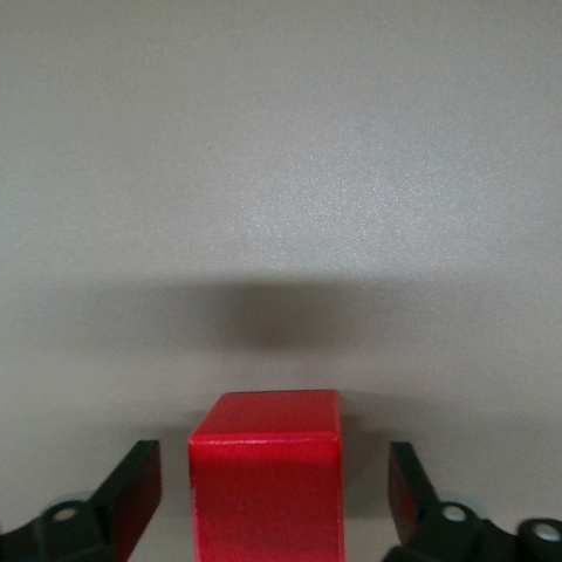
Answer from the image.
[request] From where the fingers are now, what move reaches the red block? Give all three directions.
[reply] Left: 0.002 m; up: 0.012 m; back: 0.020 m.
